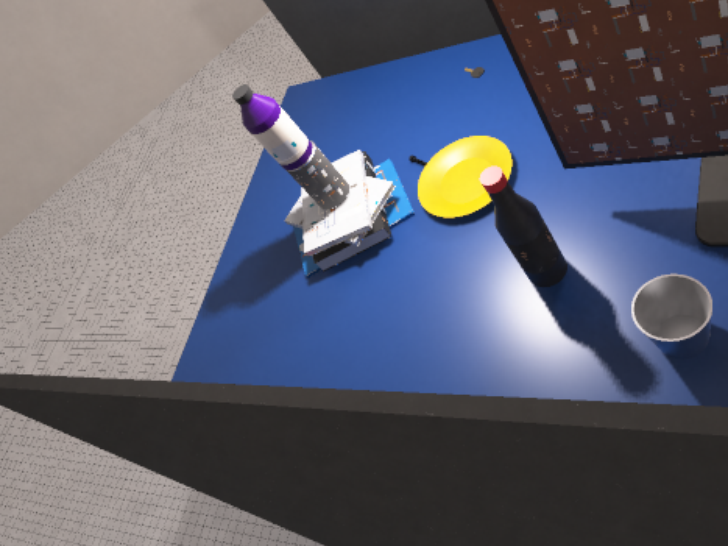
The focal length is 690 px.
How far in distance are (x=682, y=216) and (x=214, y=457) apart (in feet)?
2.44

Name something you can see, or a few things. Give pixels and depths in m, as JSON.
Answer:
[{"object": "plate", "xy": [459, 175], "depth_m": 1.204}, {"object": "cup", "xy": [674, 314], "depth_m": 0.882}, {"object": "bottle", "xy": [273, 128], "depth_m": 1.074}, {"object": "can", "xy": [321, 180], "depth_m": 1.172}]

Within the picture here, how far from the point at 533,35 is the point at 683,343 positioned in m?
0.40

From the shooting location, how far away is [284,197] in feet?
4.68

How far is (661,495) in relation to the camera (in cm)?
62.1

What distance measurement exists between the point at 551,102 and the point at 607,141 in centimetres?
10.0

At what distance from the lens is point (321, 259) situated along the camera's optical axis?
121.7 centimetres

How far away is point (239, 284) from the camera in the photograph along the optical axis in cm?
135.5

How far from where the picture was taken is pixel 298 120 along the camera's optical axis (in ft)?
5.08

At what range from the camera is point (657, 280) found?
841 millimetres

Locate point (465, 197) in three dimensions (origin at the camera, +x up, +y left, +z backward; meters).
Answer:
(0.129, -0.172, -1.170)

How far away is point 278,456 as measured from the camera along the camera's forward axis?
2.893 feet

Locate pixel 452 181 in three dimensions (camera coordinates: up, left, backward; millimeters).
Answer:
(160, -156, -1204)

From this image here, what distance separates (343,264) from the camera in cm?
124.0
